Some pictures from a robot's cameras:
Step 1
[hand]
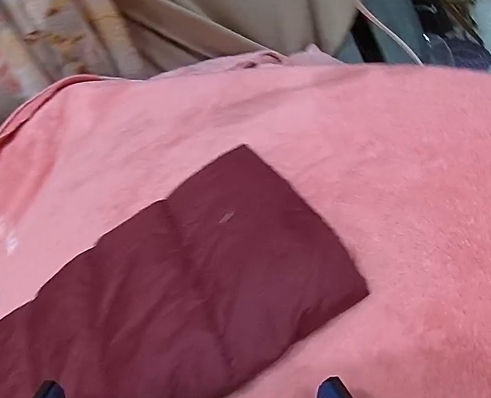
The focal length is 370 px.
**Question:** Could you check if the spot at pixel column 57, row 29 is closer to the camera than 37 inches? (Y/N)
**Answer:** Y

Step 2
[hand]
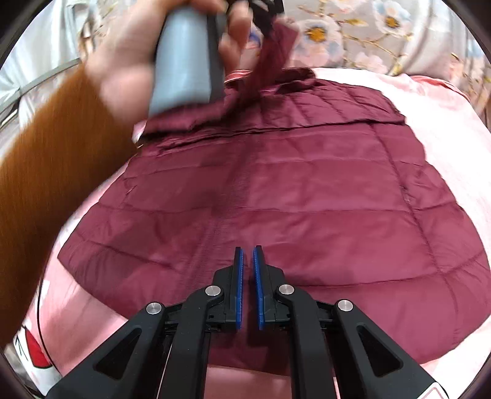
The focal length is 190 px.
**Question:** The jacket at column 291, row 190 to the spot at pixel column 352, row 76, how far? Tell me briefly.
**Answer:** Close to 23.5 inches.

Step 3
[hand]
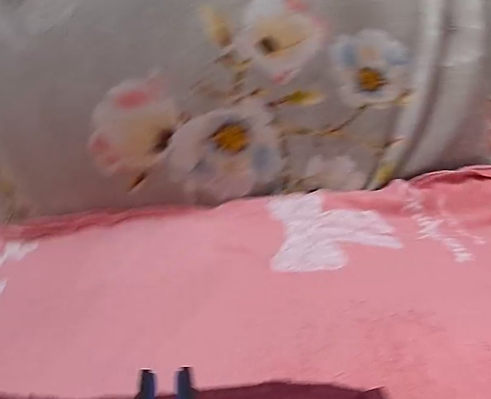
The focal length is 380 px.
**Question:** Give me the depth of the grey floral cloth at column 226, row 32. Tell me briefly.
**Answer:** Roughly 25.2 inches.

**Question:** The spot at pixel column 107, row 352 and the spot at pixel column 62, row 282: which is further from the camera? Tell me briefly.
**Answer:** Probably the spot at pixel column 62, row 282.

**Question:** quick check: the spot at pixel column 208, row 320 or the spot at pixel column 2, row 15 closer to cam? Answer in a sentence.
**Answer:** The spot at pixel column 208, row 320 sits closer.

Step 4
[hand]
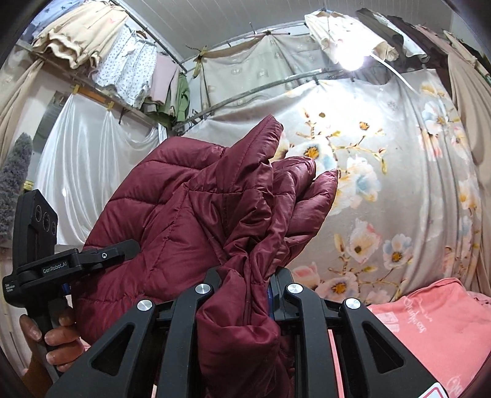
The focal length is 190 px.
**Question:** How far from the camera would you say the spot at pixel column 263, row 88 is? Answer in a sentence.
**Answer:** The depth is 36.7 inches.

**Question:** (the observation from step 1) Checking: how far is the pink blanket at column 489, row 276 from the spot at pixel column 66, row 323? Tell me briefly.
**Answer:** roughly 10.3 inches

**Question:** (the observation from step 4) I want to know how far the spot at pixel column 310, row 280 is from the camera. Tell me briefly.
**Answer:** 30.2 inches from the camera.

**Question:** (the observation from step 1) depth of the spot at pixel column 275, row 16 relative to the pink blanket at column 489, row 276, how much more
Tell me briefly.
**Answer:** Roughly 22.3 inches farther from the camera.

